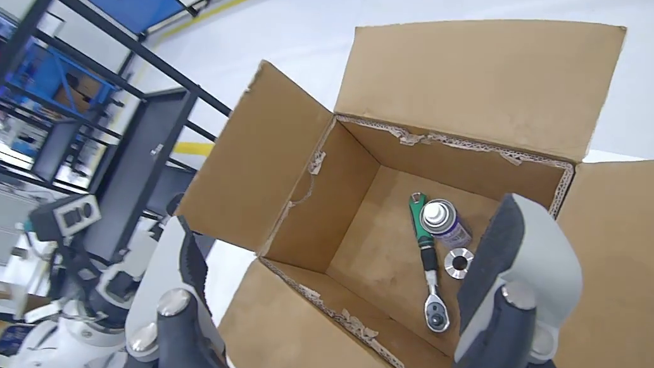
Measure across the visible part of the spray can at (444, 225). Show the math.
Real size ≈ 3.8 cm
Edge pixels: (431, 233), (458, 217)
Apparent size = √((458 - 431)² + (233 - 217)²) = 31 px
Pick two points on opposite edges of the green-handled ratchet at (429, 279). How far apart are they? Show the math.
Real size ≈ 19.6 cm
Edge pixels: (414, 193), (439, 332)
Apparent size = √((439 - 414)² + (332 - 193)²) = 141 px
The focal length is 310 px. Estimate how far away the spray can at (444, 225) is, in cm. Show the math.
Distance = focal length × real size / apparent size = 310 × 3.8 / 31 = 38.0 cm
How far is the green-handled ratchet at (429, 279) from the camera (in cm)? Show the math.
Distance = focal length × real size / apparent size = 310 × 19.6 / 141 = 43.1 cm
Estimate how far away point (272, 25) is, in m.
2.256
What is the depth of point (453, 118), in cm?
32.2
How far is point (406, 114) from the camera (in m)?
0.358
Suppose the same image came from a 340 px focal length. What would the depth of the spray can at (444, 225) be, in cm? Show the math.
Distance = focal length × real size / apparent size = 340 × 3.8 / 31 = 41.7 cm
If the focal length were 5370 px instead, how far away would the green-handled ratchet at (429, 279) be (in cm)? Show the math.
Distance = focal length × real size / apparent size = 5370 × 19.6 / 141 = 746.5 cm
